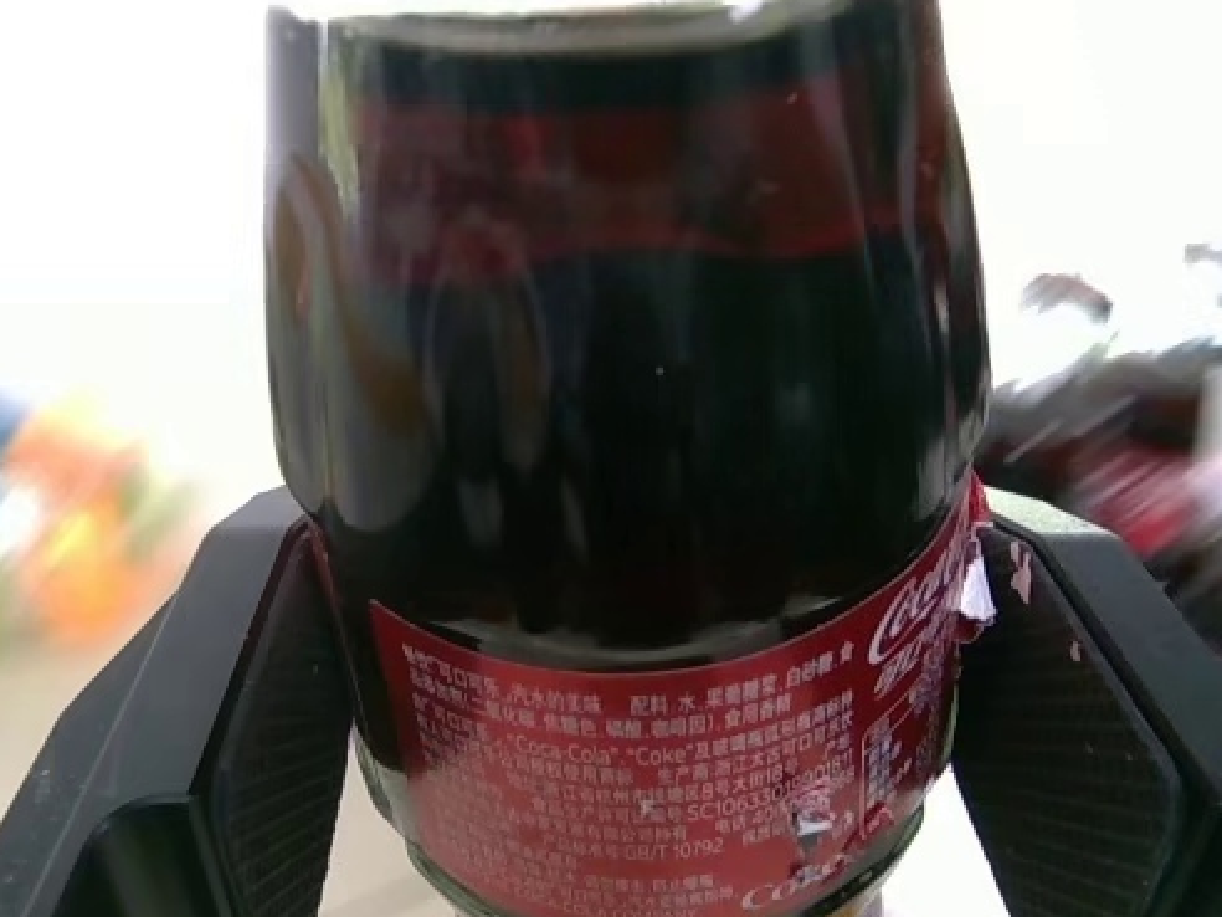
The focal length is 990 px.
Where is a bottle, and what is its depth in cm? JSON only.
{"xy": [709, 595], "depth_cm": 6.0}
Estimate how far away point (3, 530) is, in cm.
36.0
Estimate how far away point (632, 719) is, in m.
0.06
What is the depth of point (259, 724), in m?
0.07
